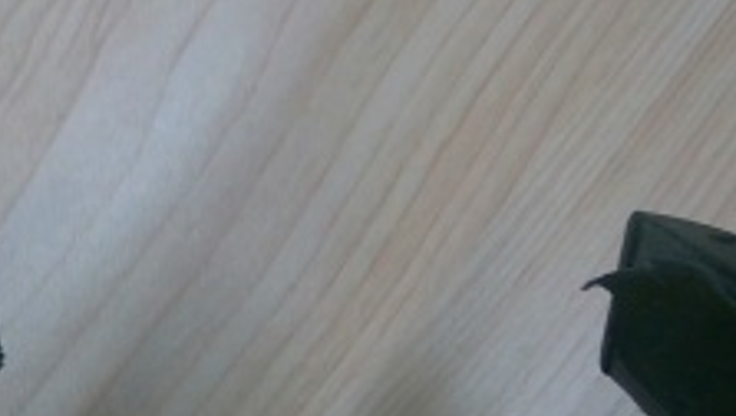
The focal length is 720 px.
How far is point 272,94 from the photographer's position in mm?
146

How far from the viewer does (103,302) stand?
0.394ft

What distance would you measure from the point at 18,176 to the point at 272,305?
54mm

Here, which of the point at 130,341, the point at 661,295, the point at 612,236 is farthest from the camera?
the point at 612,236

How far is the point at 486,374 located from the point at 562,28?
82 millimetres

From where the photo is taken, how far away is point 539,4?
0.558 feet

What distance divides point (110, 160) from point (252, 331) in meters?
0.04

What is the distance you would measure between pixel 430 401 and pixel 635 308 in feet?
0.14

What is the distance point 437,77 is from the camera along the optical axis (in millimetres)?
156

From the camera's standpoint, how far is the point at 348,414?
4.74 inches

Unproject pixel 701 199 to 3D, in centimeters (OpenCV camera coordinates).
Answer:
(6.5, -0.1, 15.4)

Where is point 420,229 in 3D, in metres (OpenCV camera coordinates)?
(0.009, 0.004, 0.139)

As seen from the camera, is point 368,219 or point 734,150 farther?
point 734,150

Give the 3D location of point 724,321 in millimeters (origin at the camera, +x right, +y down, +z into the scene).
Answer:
(37, 12, 81)

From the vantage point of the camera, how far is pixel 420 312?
13.1cm

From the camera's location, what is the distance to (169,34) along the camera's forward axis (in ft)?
0.48

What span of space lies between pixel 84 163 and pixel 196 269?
31mm

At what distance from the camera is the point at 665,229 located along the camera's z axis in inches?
3.69

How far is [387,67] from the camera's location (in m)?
0.15

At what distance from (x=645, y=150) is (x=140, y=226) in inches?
4.04

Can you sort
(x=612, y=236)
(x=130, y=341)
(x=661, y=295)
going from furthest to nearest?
(x=612, y=236)
(x=130, y=341)
(x=661, y=295)

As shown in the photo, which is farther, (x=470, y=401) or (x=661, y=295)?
(x=470, y=401)

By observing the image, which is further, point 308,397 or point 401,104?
point 401,104
